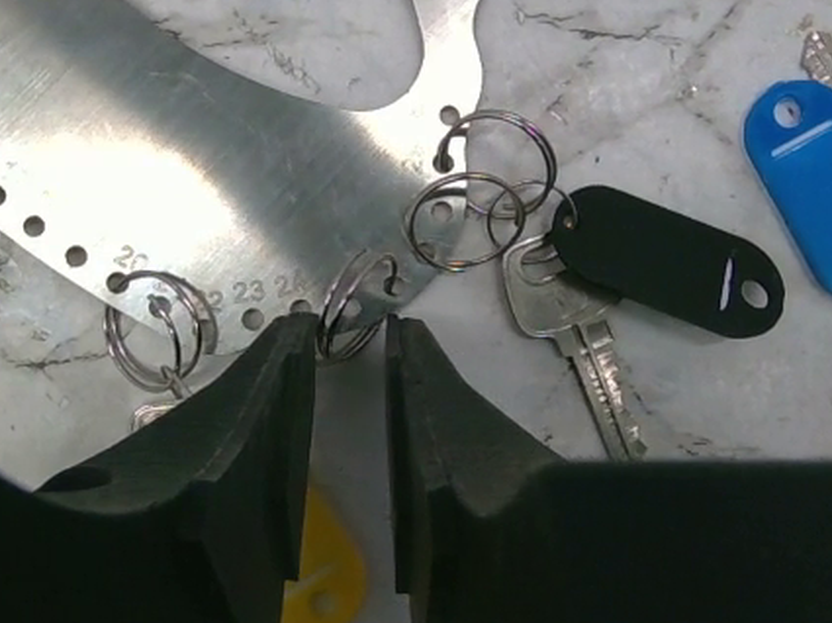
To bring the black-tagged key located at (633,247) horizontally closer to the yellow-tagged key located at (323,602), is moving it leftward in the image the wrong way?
no
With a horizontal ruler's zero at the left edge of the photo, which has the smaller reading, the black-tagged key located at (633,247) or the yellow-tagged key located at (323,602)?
the yellow-tagged key
